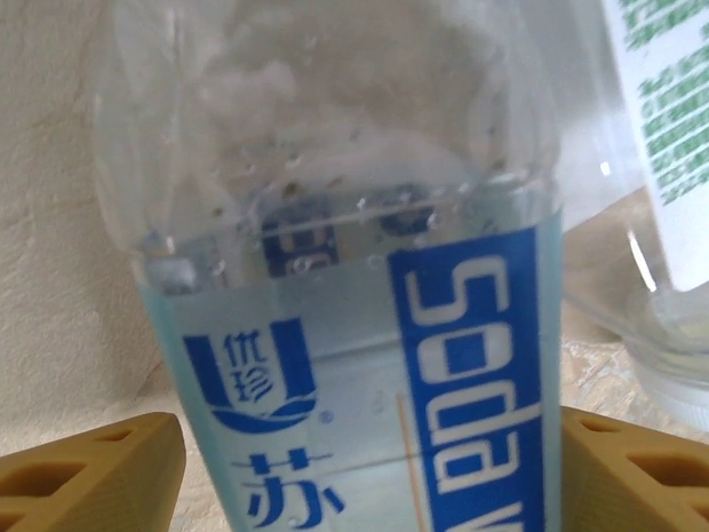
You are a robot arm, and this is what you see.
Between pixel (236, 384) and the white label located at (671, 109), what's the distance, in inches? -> 2.8 inches
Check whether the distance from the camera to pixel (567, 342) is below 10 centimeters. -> no
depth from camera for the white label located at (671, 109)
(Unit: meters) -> 0.063 meters
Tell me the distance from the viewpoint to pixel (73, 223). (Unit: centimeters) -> 9.1 centimeters
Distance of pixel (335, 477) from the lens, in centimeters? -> 6.5 centimeters
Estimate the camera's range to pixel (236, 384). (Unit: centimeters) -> 6.1 centimeters
